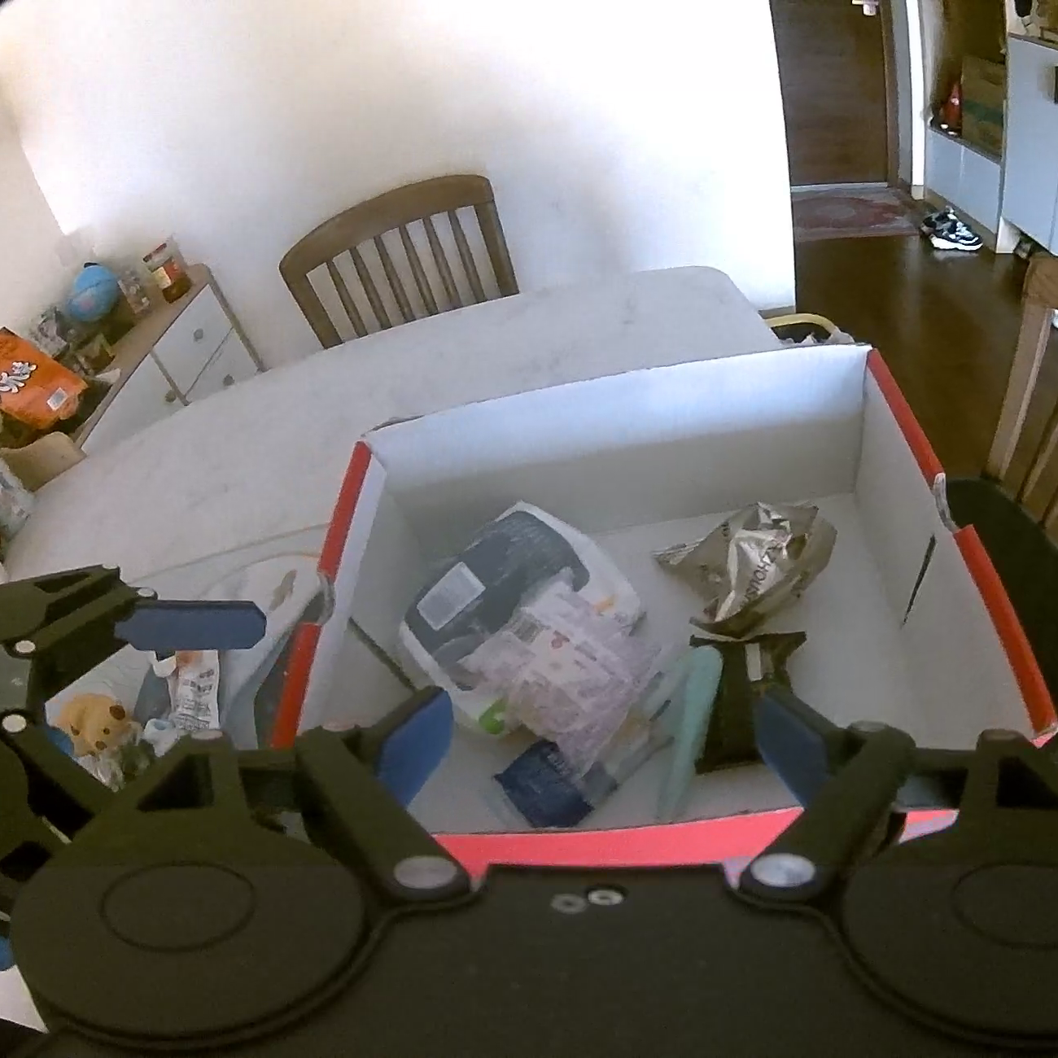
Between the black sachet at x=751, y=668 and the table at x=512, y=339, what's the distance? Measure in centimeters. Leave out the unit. 41
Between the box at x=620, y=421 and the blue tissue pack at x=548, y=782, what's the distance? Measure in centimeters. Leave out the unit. 18
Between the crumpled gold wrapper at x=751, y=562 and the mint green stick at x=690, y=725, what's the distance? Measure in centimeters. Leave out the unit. 8
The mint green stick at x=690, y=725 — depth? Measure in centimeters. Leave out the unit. 26
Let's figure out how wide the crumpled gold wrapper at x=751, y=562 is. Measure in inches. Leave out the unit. 2
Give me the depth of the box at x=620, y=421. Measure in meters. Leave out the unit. 0.31
